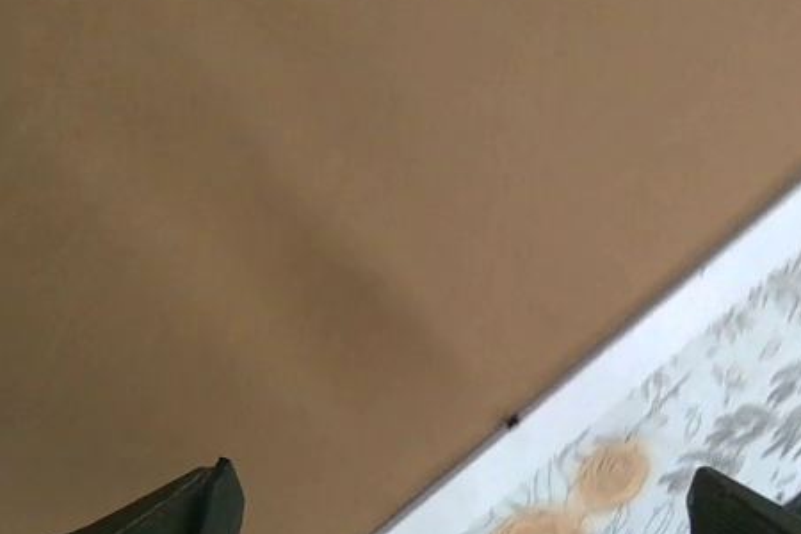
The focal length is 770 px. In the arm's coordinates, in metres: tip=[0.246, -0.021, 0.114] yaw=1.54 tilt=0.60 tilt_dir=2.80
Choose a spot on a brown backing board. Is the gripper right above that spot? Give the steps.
Brown backing board: at (177, 203)
Going straight down, the gripper lands at: (404, 357)
Gap right in the image ≈ -0.061 m
Gap up in the image ≈ 0.046 m
Image right, in the arm's axes = (cos(yaw), sin(yaw)) = (cos(1.54), sin(1.54)) = (0.031, 1.000)
Image up, in the arm's axes = (-sin(yaw), cos(yaw)) = (-1.000, 0.031)
Move = gap right × image right + gap up × image up = -0.061 × (0.031, 1.000) + 0.046 × (-1.000, 0.031) = (-0.048, -0.060) m
Target = tip + move = (0.246, -0.021) + (-0.048, -0.060) = (0.198, -0.081) m
Length of the move = √((-0.048)² + (-0.060)²) = 0.077 m
Lined up (within 0.02 m)? 0.077 ≥ 0.02, so no
